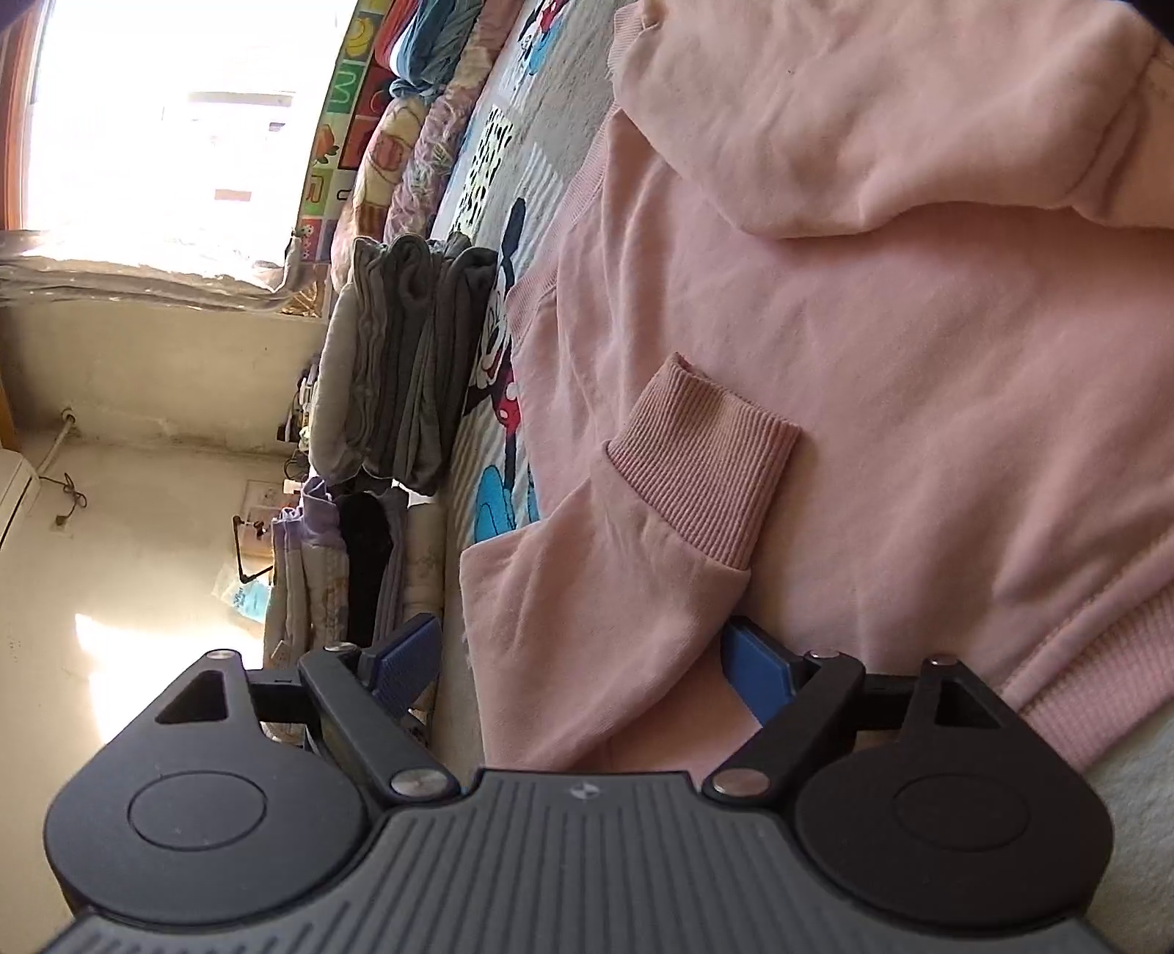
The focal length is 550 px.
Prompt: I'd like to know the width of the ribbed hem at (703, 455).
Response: roughly 1.6 inches

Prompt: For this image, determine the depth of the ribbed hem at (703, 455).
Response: roughly 6.0 inches

